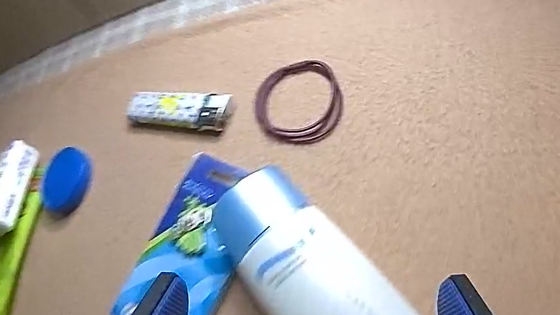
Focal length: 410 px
Need the blue cap located at column 263, row 198's length. I need it in centimeters. ~4.3 centimeters
Which is the more distant of the blue cap located at column 263, row 198 and the blue packet located at column 183, row 245? The blue packet
For the log: distance between the blue cap located at column 263, row 198 and the blue packet located at column 183, row 245? I need it in centimeters. ~6.2 centimeters
